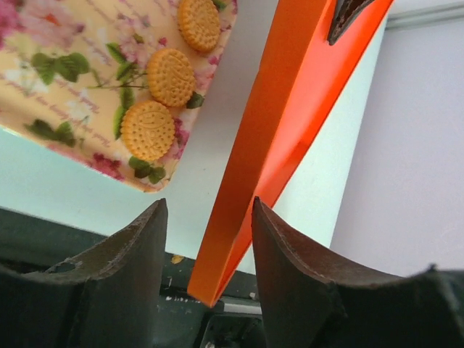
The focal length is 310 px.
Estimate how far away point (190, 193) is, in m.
0.312
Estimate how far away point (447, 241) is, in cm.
57.0
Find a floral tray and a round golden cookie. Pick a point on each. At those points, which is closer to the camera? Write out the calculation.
Floral tray: pixel (34, 61), depth ≈ 18.8 cm
Round golden cookie: pixel (170, 76), depth ≈ 25.6 cm
Compare the depths: 18.8 < 25.6
Answer: floral tray
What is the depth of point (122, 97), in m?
0.237
